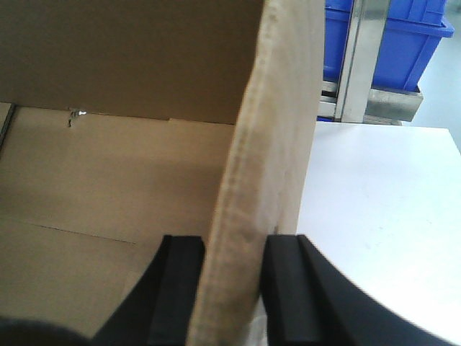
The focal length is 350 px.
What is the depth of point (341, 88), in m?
0.783
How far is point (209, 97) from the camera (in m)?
0.315
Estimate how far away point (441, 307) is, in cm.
47.7
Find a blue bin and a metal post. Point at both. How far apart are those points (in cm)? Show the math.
Blue bin: pixel (408, 45), depth ≈ 75.4 cm
Metal post: pixel (369, 14), depth ≈ 67.6 cm
Offset in the image plane ≈ 12.1 cm
Depth offset = 75.4 - 67.6 = 7.8 cm
Total distance = √(offset in the image plane² + depth offset²) = √(12.1² + 7.8²) = 14.4 cm
